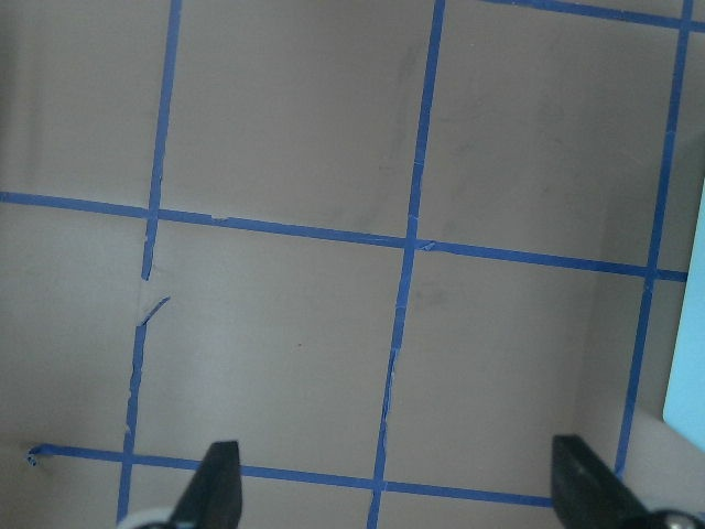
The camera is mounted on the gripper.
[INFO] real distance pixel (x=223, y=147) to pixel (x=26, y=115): 185 mm
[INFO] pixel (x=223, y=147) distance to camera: 481 mm
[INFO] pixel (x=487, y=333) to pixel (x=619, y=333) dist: 130 mm
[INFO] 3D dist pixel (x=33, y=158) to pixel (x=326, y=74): 285 mm
